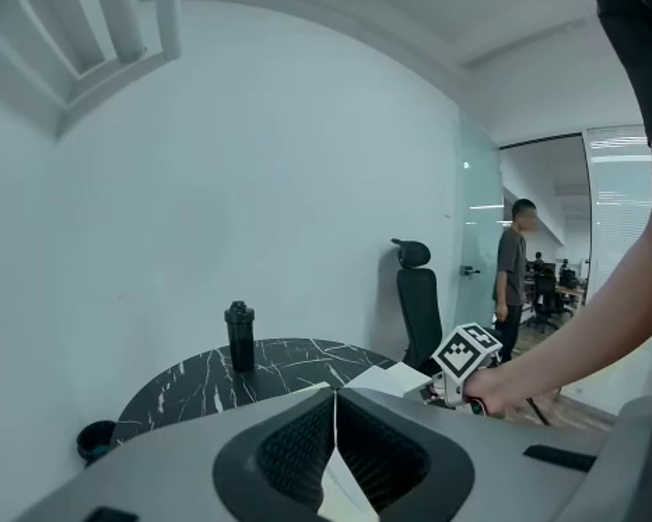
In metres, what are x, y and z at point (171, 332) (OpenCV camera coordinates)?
(-0.685, 0.293, 0.782)

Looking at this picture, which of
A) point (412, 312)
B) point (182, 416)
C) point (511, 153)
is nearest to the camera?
point (182, 416)

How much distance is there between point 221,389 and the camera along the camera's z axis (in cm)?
48.1

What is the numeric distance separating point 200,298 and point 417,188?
4.735 ft

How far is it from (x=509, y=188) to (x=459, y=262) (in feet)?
6.792

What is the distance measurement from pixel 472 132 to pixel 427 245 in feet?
4.490

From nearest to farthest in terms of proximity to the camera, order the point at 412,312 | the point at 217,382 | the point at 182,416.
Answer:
the point at 182,416, the point at 217,382, the point at 412,312

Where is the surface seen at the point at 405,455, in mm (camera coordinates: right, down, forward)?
(27, 67, 52)

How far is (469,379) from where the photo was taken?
0.799 ft

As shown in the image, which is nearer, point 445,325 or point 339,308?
point 339,308

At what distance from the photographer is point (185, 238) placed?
2.673 ft

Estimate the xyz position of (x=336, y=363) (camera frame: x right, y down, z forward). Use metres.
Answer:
(0.033, 0.346, 0.659)

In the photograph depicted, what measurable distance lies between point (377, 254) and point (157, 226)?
3.660 ft

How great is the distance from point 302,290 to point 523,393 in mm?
945

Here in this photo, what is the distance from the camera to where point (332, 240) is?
1.107m

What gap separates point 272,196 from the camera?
38.17 inches

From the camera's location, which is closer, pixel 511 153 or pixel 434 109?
pixel 434 109

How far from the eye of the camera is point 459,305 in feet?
5.228

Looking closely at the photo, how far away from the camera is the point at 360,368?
0.620 meters

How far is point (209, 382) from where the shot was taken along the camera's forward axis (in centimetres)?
50.7

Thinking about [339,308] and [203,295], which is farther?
[339,308]

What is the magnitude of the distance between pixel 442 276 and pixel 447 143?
3.610ft

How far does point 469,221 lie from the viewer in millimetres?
1628
